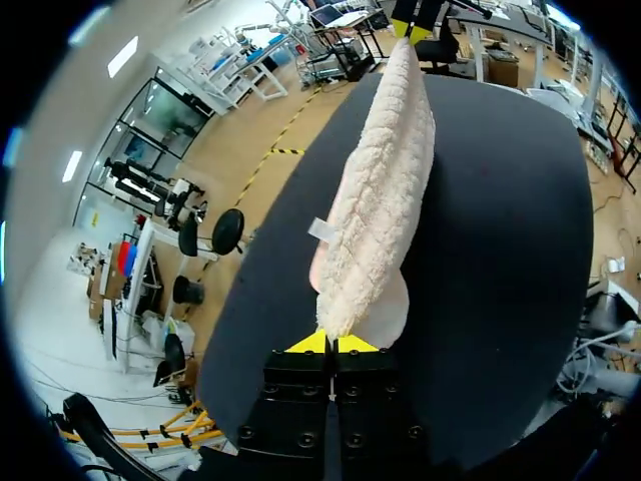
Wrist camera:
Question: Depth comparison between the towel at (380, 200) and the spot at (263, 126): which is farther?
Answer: The spot at (263, 126) sits farther back.

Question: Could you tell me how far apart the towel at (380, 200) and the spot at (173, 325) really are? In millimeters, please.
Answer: Looks like 2124 mm.

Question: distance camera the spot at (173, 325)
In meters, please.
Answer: Maybe 1.472 m.

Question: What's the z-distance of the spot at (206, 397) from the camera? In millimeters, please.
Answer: 411 mm from the camera.

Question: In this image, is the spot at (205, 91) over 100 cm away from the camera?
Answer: yep

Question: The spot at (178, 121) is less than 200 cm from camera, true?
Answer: nope

